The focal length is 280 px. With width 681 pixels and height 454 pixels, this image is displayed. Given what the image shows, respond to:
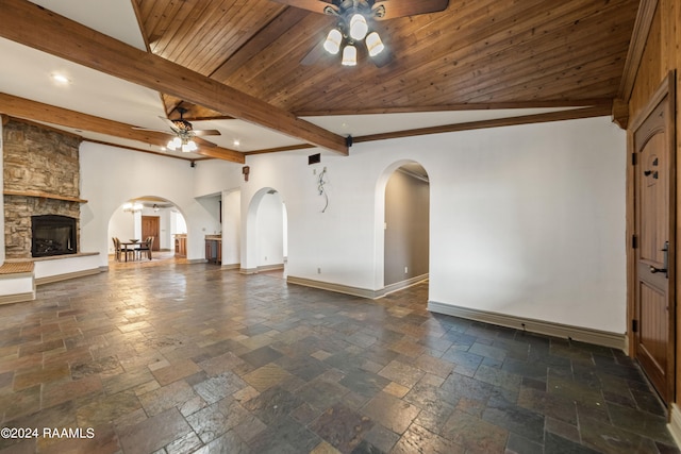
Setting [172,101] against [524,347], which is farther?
[172,101]

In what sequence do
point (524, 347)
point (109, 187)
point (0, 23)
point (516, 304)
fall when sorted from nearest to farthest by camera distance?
point (0, 23)
point (524, 347)
point (516, 304)
point (109, 187)

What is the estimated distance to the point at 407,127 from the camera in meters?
4.30

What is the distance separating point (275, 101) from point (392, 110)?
62.1 inches

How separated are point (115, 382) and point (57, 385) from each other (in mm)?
420

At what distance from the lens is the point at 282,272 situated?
7773mm

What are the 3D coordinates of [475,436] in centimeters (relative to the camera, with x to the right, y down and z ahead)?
(84, 130, 174)

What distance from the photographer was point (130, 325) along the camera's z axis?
3.58 m

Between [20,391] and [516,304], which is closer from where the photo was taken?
[20,391]

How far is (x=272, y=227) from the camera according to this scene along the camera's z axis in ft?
27.6

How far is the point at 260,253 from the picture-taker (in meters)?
8.01

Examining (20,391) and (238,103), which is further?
(238,103)

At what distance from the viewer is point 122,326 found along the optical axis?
354 cm

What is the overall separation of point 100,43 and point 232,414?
3228mm

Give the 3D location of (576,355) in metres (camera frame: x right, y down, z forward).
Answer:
(2.40, 1.31, 2.85)

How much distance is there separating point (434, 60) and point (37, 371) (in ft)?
14.9

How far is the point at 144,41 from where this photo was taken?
256 cm

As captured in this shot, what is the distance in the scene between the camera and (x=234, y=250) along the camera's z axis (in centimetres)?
873

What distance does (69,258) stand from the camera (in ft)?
21.6

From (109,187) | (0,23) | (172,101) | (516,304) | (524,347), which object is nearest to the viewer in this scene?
(0,23)

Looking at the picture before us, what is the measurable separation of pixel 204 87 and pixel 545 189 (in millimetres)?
4113

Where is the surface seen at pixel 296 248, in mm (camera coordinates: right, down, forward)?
(-971, 468, 6160)

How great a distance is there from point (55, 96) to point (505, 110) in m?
6.64
